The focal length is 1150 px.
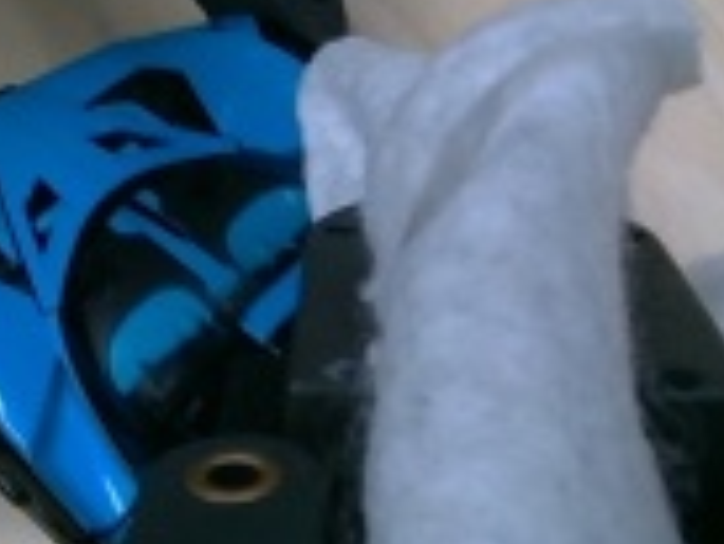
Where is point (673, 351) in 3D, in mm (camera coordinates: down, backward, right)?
(6, -86, 23)

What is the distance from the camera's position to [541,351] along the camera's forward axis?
0.08 m

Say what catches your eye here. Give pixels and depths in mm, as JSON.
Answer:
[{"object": "white wipe", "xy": [509, 451], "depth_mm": 72}]

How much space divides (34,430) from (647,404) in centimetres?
7.1

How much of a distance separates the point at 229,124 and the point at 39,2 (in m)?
0.06

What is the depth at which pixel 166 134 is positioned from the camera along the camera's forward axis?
0.14 metres

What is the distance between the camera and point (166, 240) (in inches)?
5.15

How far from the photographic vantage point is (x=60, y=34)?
0.18 m

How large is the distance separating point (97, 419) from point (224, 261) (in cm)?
2.3

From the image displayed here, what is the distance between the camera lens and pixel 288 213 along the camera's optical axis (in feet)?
0.43

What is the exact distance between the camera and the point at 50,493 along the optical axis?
117 mm

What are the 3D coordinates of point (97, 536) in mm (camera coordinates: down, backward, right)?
(25, -109, -25)

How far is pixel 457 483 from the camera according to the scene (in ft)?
0.23

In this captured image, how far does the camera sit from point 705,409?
0.08 meters
